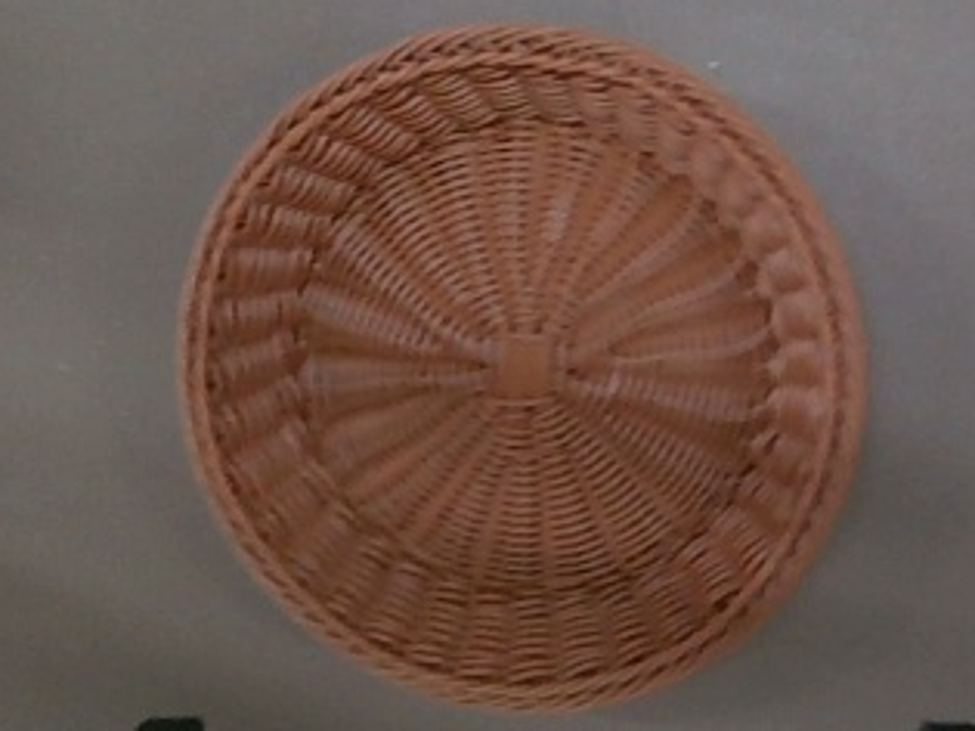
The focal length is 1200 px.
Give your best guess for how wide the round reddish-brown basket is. 28.9 cm
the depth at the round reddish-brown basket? 54.8 cm
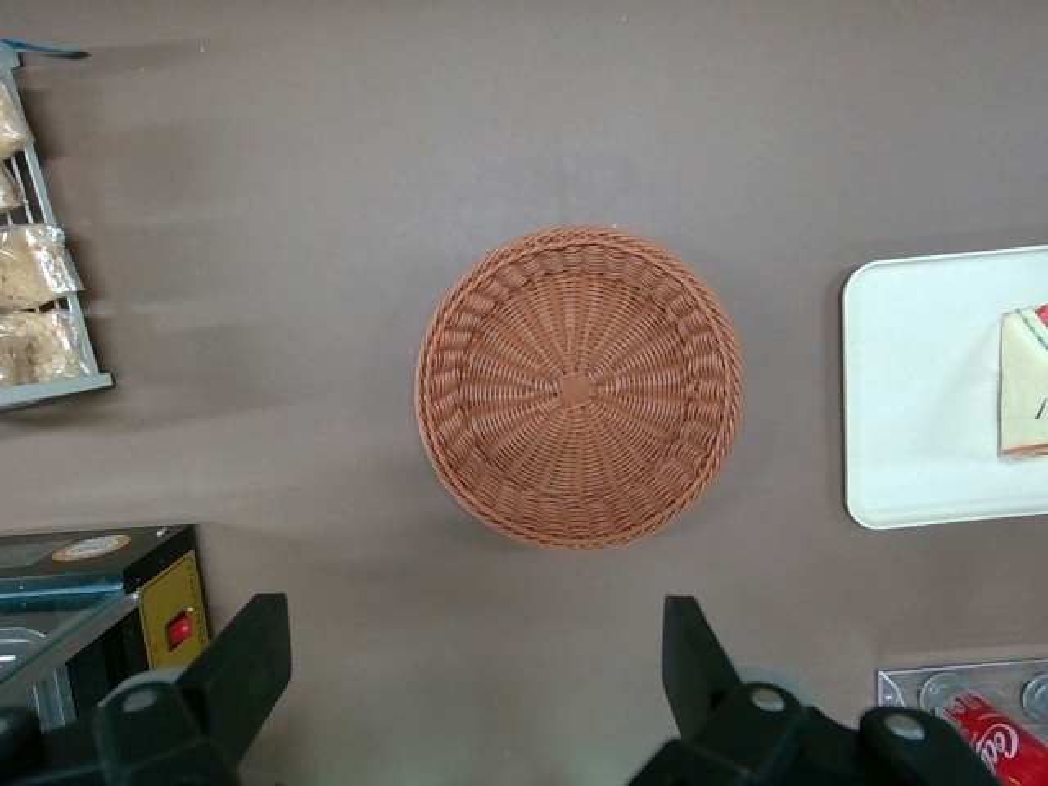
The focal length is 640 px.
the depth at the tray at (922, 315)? 61.3 cm
